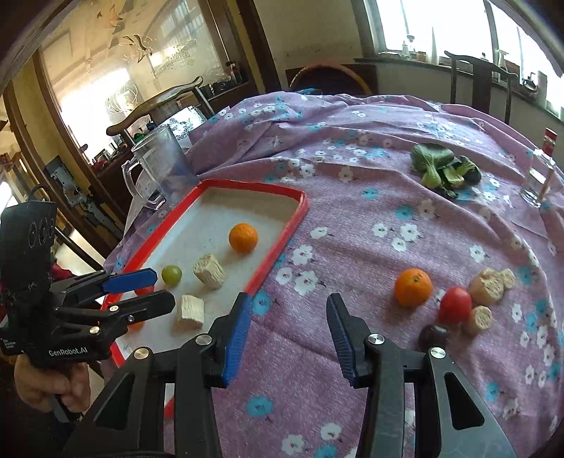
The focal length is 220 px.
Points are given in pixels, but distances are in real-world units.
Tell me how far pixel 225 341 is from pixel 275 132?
1.346 feet

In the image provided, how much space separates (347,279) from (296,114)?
39.4cm

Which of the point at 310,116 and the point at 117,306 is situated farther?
the point at 310,116

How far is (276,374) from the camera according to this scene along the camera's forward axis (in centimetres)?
16.6

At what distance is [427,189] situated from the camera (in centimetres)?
24.9

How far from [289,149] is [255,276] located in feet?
0.960

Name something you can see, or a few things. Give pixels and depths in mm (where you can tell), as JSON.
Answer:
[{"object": "red-rimmed white tray", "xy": [278, 240], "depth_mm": 224}, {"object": "green grape", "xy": [172, 274], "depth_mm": 245}, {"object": "purple flowered cloth", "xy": [353, 197], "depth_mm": 276}, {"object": "small glass jar", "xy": [538, 180]}, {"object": "dark plum", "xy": [433, 336], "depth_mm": 133}, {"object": "tomato", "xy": [455, 305], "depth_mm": 137}]

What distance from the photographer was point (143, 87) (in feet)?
8.112

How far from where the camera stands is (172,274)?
24.5 cm

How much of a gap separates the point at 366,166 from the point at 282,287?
218 millimetres

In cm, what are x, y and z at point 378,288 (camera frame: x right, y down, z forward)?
(8.8, 4.4, 19.4)

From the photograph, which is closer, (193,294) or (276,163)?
(193,294)

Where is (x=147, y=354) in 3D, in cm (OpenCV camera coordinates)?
(-5.4, 4.3, 6.3)

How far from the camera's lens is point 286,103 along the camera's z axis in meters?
0.439

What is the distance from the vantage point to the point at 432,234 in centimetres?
21.1

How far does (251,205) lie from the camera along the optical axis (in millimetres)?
311

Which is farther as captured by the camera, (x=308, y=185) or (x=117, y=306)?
(x=308, y=185)

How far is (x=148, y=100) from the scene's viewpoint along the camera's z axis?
1.807 ft
